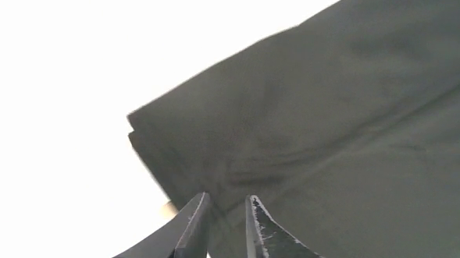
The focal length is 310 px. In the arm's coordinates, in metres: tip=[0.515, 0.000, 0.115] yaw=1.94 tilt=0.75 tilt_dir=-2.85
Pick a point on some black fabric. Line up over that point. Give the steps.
Black fabric: pixel (349, 119)
Where the gripper would land: (223, 170)
Gap right in the image ≈ 0.102 m
Gap up in the image ≈ 0.040 m
Image right, in the arm's axes = (cos(yaw), sin(yaw)) = (cos(1.94), sin(1.94)) = (-0.361, 0.933)
Image up, in the arm's axes = (-sin(yaw), cos(yaw)) = (-0.933, -0.361)
Move = gap right × image right + gap up × image up = 0.102 × (-0.361, 0.933) + 0.040 × (-0.933, -0.361) = (-0.074, 0.081) m
New position = tip + move = (0.515, 0.000) + (-0.074, 0.081) = (0.441, 0.081) m
Length of the move = √((-0.074)² + 0.081²) = 0.110 m
Lined up before moving (within 0.02 m)? 0.110 ≥ 0.02, so no
